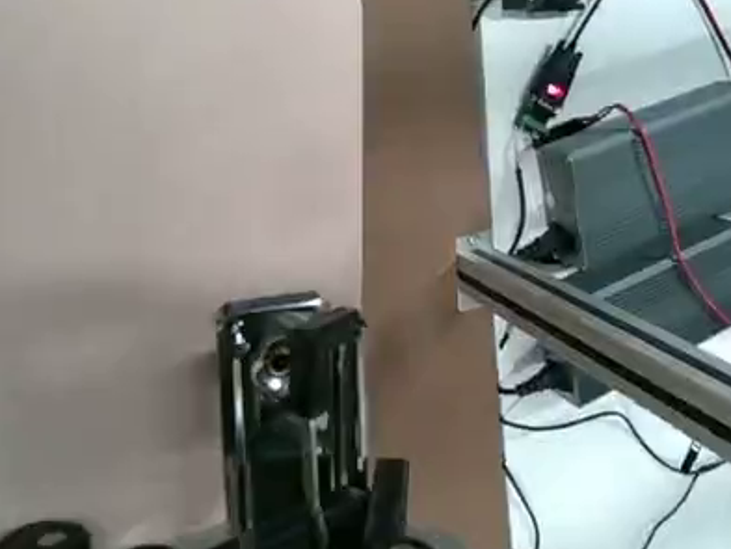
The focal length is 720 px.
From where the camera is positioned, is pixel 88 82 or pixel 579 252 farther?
pixel 579 252

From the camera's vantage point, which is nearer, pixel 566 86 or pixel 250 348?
pixel 250 348

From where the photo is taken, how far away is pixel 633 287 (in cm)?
71.2

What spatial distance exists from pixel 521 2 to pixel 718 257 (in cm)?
34.9

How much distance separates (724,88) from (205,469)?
745mm

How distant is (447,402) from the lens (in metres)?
0.727

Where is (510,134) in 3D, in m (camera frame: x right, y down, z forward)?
(0.138, -0.132, 0.674)

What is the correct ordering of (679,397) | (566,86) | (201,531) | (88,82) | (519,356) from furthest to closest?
(519,356) > (566,86) > (679,397) > (201,531) > (88,82)

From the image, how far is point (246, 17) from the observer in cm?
12.1

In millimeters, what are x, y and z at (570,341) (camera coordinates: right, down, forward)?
(152, 50, 527)

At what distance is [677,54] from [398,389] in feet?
1.472

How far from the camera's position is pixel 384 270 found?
0.656 metres

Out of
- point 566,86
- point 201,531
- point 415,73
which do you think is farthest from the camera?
point 566,86

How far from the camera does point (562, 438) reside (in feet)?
2.662

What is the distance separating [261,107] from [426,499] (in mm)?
684

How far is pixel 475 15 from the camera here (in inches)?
24.67

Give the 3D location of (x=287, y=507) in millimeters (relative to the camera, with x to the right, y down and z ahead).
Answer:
(-13, 39, 122)

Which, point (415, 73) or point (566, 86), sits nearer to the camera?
point (415, 73)

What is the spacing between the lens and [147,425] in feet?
0.429

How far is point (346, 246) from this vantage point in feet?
0.442

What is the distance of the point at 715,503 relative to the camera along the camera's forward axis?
3.155 ft

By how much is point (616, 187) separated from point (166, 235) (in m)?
0.619
